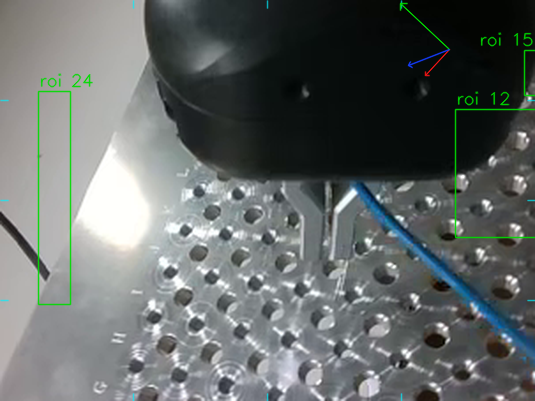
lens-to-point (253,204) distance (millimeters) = 235
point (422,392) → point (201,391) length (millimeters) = 80
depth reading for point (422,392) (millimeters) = 176
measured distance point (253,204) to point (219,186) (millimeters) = 21
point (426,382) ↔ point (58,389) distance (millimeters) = 146
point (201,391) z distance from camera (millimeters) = 200
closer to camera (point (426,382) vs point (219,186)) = point (426,382)
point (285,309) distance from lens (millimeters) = 205
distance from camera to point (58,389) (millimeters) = 221
